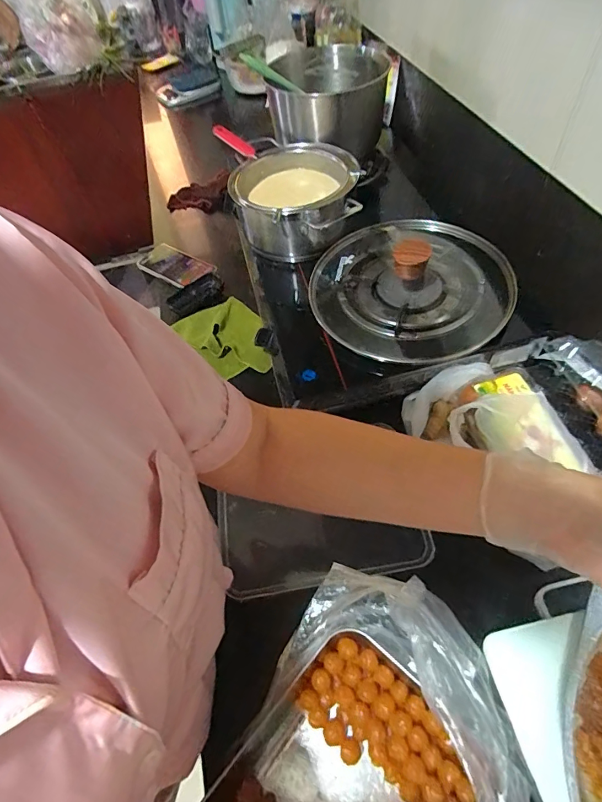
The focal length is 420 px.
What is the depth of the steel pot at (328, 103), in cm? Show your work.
Endpoints: (267, 100), (385, 100)
Actual size: about 21.8 cm
Size in pixels = 385 - 267 = 118 px
Distance from the camera = focal length * actual size / size in pixels = 420 * 21.8 / 118 = 77.6 cm
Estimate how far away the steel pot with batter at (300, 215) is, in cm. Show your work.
Endpoints: (233, 204), (361, 204)
Actual size: about 21.4 cm
Size in pixels = 361 - 233 = 128 px
Distance from the camera = focal length * actual size / size in pixels = 420 * 21.4 / 128 = 70.2 cm
